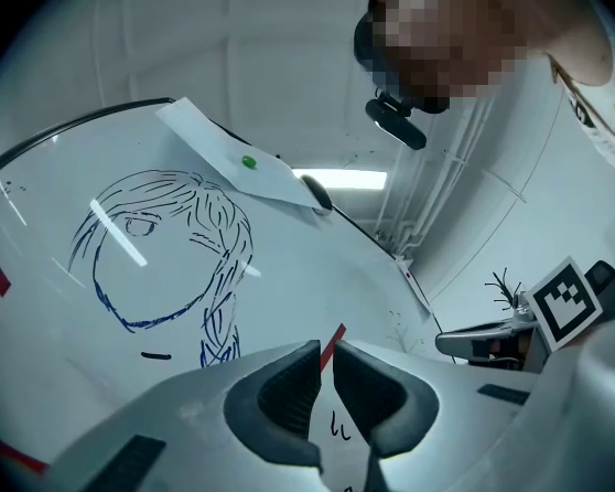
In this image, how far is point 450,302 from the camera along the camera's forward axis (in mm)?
2243

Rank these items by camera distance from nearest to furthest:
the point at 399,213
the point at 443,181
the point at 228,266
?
the point at 228,266
the point at 443,181
the point at 399,213

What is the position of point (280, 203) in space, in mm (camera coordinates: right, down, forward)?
(-47, -74, 288)

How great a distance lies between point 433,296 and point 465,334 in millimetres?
3427

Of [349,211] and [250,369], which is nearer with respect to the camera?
[250,369]

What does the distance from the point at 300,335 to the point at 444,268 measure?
131.10 inches

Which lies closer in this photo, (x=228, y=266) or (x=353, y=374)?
(x=353, y=374)

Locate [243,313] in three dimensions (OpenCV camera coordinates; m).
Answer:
(-0.053, 0.054, 0.125)

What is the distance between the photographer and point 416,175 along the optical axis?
2.05 meters

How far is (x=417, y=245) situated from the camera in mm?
2397

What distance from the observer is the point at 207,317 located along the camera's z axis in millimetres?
105

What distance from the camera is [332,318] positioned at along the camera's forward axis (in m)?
0.19

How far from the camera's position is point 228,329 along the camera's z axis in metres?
0.11

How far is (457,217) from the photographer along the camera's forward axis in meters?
2.12

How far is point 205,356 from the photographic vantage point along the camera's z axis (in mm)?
87

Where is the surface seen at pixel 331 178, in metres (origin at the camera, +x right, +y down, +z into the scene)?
(0.225, -0.673, 1.584)

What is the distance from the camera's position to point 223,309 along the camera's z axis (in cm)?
11.7

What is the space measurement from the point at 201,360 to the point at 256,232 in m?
0.15

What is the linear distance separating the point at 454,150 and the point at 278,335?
2.19 meters

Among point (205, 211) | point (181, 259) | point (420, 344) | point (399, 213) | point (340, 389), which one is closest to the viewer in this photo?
point (340, 389)

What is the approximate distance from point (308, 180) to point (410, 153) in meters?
2.55

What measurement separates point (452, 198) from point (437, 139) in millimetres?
1041

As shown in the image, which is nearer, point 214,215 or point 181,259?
point 181,259
